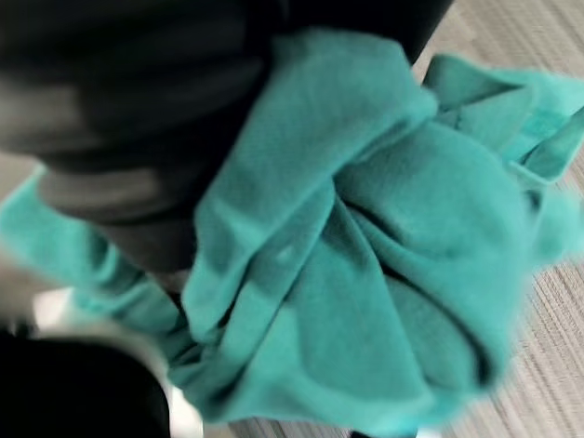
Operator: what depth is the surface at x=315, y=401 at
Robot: 0.071 m.
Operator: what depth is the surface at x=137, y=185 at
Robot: 0.066 m.
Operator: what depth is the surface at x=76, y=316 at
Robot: 0.115 m.
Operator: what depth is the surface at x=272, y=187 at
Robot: 0.064 m.
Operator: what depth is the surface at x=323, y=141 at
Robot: 0.063 m.
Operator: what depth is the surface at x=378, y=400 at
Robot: 0.069 m.
